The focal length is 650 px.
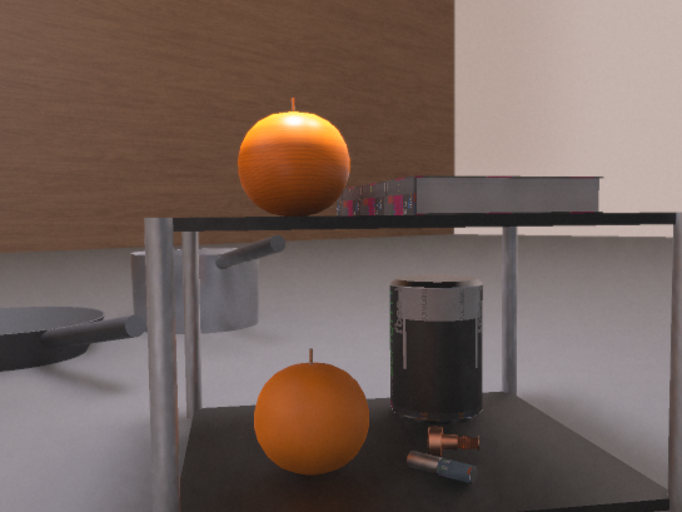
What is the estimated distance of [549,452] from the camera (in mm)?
436

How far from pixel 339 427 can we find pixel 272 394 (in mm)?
45

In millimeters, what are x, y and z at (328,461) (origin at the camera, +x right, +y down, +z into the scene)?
(-7, 121, 380)

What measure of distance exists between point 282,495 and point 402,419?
0.160m

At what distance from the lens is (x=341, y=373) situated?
1.316 ft

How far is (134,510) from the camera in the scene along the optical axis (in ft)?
1.210

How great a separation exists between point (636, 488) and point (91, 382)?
0.514m

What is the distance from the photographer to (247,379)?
2.185ft

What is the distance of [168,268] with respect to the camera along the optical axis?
307 millimetres

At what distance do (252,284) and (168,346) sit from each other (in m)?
0.687

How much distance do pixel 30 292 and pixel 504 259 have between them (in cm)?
127.7

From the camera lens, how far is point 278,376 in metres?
0.400

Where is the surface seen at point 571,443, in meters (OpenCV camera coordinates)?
(0.161, 0.131, 0.453)

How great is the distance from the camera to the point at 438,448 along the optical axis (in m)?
0.423

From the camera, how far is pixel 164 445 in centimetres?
30.9

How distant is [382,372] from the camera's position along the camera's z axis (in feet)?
2.275

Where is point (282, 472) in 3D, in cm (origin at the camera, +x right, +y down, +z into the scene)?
(-3.7, 13.6, 40.5)
